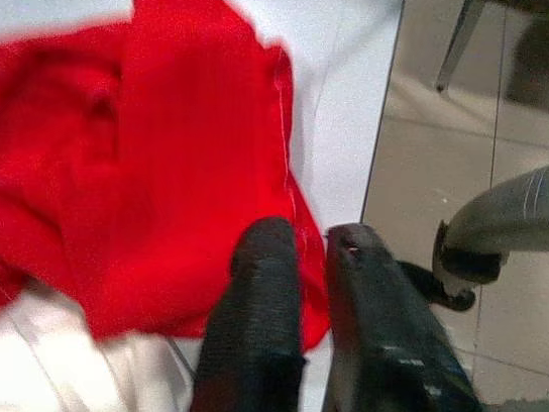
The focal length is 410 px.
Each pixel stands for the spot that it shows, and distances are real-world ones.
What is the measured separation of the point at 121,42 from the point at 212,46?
49 millimetres

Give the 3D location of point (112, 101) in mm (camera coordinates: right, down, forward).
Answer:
(-84, -54, 210)

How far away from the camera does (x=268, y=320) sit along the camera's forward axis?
0.061 metres

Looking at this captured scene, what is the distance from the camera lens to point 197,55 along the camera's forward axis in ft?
0.722

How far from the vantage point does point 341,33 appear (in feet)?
0.916

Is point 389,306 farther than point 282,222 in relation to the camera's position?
No

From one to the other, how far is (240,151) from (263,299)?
16.1 centimetres

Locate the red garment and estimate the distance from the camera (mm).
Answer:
[149, 162], 204 mm

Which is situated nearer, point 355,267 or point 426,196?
point 355,267

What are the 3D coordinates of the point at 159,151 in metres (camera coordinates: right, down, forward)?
(-0.058, -0.027, 0.207)

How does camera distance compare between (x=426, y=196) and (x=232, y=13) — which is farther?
(x=426, y=196)

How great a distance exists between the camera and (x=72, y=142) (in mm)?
199

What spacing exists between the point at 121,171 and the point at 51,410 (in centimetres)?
11.0

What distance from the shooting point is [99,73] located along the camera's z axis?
0.210 meters

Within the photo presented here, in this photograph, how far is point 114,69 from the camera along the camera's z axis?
21.4 cm

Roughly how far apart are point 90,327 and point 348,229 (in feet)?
0.461

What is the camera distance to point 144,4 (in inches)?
9.42

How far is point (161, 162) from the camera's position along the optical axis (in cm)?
20.6
